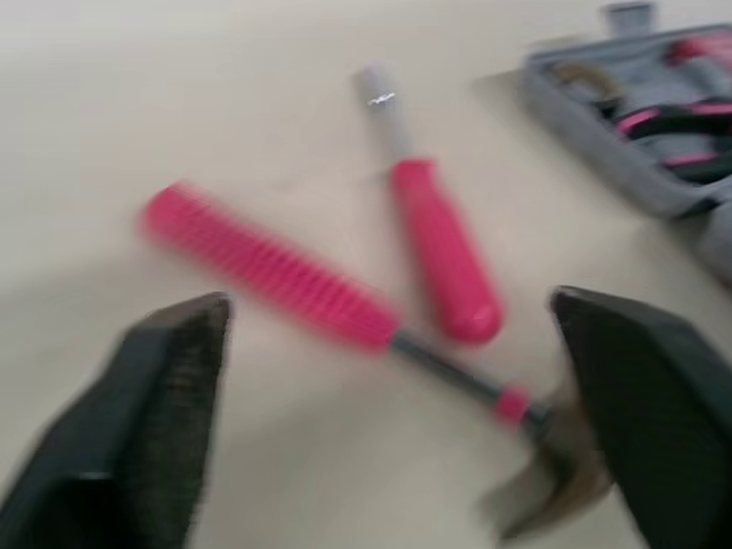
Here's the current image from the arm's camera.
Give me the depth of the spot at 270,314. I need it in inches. 7.0 inches
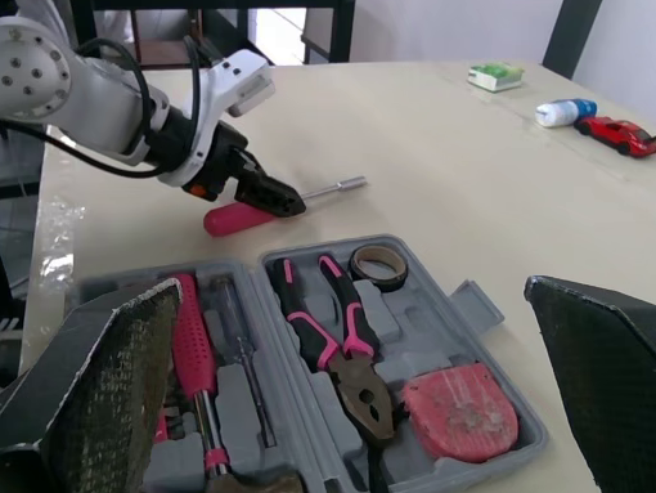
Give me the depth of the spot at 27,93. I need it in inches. 11.9 inches
